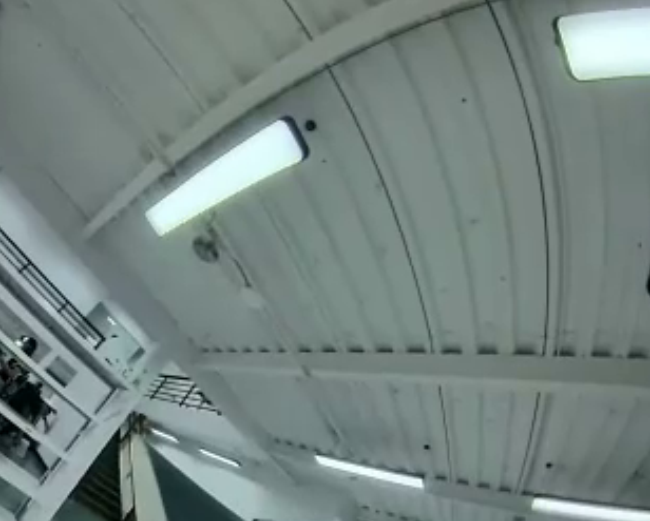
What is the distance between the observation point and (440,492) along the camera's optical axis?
3.21m

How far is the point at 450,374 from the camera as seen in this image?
2.16 m

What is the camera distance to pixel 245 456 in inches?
213.96

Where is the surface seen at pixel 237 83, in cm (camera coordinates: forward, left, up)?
(169.4, 40.2, 97.1)

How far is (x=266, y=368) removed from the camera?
2.96 meters

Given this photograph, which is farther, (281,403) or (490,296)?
(281,403)

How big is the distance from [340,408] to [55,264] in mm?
8023

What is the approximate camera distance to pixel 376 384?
2.81 meters

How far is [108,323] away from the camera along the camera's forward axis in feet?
26.13

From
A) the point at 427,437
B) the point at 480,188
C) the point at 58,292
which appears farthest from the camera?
the point at 58,292

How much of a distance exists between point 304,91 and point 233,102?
35.2 centimetres

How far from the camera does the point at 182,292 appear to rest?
3.06 meters

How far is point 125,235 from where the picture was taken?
2.78 metres

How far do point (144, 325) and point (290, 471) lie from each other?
3871mm

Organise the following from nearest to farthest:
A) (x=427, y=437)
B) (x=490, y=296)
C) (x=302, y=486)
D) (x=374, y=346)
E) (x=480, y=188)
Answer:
1. (x=480, y=188)
2. (x=490, y=296)
3. (x=374, y=346)
4. (x=427, y=437)
5. (x=302, y=486)

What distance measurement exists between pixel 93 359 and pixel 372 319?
7.876 feet

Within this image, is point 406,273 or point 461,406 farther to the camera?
point 461,406

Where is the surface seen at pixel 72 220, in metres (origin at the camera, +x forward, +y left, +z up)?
(2.739, 2.512, 0.603)

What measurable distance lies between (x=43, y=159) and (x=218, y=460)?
6.18 metres

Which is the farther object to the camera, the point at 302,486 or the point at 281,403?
the point at 302,486

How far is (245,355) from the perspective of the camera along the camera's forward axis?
10.639 feet

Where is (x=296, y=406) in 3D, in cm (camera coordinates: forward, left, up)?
(362.1, 27.6, -173.2)

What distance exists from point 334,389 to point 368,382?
0.43m
